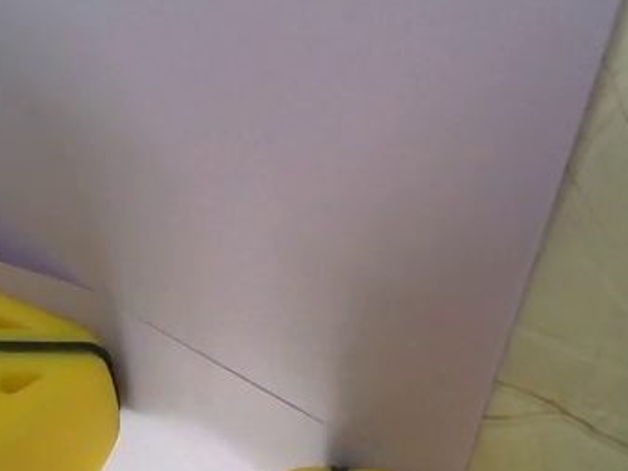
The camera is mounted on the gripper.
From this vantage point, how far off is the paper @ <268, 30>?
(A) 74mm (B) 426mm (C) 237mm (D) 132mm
(A)
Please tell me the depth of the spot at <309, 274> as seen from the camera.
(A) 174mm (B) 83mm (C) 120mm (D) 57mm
(B)
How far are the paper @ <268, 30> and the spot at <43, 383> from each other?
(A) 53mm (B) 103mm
(A)
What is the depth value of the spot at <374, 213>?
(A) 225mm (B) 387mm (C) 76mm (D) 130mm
(C)
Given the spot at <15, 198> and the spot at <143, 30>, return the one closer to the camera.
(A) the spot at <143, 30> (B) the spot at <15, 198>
(A)
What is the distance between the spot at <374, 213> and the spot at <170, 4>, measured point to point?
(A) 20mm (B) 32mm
(B)
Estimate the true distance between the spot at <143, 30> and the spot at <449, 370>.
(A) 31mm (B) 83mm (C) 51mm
(C)
